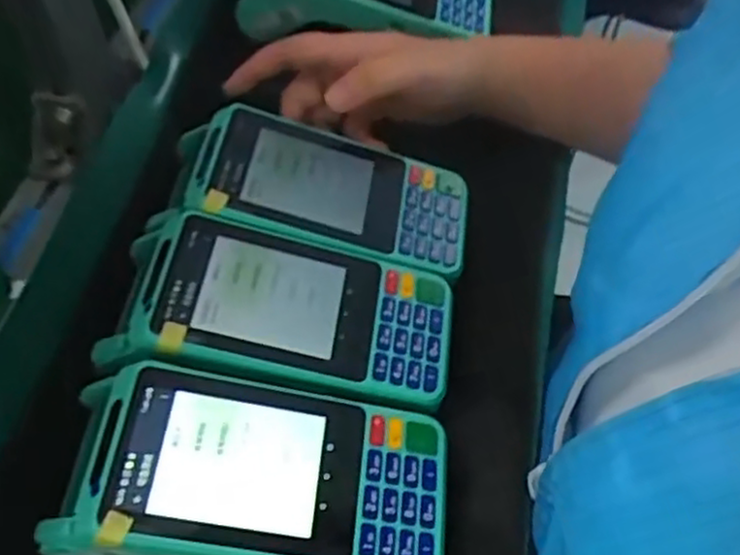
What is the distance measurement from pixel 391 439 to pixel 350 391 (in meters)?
0.029

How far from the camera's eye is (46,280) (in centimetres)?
50.3

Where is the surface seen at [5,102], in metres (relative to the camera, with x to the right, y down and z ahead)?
(-0.230, -0.110, 0.455)

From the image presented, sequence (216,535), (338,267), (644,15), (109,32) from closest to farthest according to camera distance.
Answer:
(216,535), (338,267), (109,32), (644,15)

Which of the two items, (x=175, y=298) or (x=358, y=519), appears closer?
(x=358, y=519)

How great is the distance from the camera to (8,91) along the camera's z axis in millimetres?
448

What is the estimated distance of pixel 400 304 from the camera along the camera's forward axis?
1.187 ft

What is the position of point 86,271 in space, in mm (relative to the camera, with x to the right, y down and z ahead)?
(-201, -4, 512)

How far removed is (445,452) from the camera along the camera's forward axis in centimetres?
32.8

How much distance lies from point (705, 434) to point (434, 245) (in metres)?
0.221

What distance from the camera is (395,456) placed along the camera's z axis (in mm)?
319

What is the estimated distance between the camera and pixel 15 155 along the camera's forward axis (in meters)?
0.478

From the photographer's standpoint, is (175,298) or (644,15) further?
(644,15)

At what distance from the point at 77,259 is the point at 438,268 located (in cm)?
27.0

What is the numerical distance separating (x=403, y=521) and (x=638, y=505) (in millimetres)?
125

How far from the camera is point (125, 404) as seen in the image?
30.1cm

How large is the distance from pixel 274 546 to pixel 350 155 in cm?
21.5

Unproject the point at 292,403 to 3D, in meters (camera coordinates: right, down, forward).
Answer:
(-0.035, 0.056, 0.321)

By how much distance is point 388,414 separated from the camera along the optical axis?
1.078ft

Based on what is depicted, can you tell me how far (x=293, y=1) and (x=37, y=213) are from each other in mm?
219

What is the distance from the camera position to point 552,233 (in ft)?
1.376

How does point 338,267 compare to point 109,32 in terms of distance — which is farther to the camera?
point 109,32

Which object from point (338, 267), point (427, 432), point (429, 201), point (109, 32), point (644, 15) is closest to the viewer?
point (427, 432)
